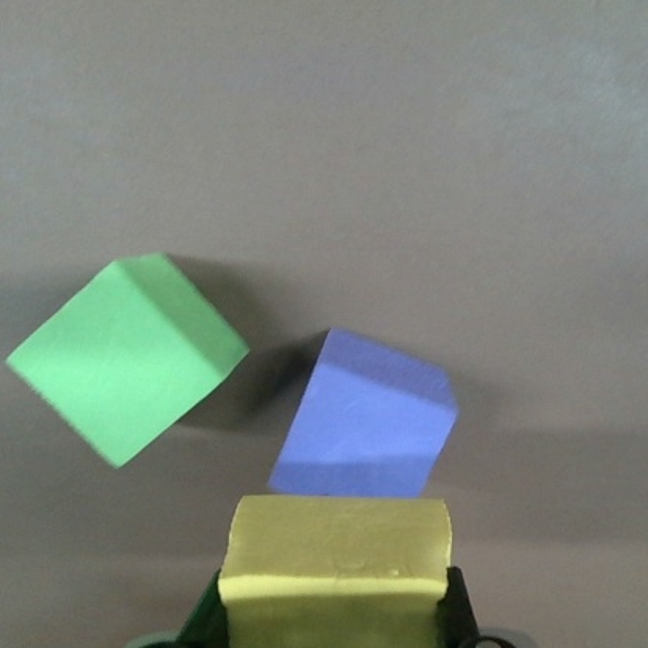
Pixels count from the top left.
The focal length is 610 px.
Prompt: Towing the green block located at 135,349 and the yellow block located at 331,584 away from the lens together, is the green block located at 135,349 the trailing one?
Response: no

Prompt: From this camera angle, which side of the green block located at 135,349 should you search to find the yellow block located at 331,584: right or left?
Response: right

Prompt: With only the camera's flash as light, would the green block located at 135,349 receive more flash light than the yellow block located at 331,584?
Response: no

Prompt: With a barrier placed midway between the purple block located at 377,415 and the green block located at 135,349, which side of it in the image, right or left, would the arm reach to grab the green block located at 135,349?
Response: left

